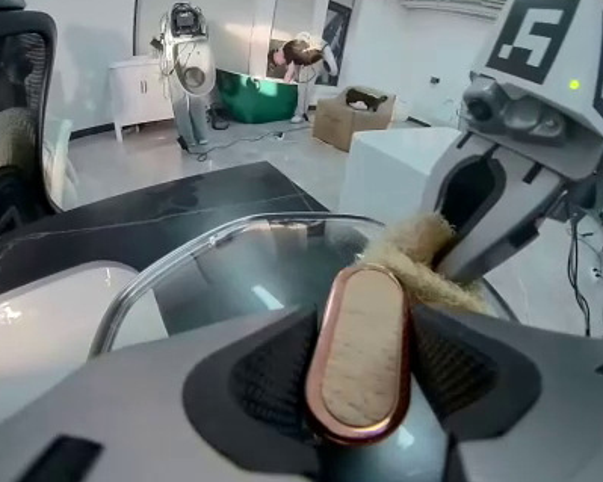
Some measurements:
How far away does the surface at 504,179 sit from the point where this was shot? The surface at 504,179 lies at roughly 9.3 cm from the camera.
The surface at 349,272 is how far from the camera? The surface at 349,272 lies at roughly 11.7 cm from the camera.
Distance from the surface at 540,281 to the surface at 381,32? Straight-line distance, the surface at 381,32 to the surface at 540,281: 469.6 cm.
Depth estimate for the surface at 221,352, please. From the lens, the surface at 221,352 is about 6.5 cm away.
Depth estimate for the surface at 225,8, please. The surface at 225,8 has a depth from the camera of 196.7 cm.
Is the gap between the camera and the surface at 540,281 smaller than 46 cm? No
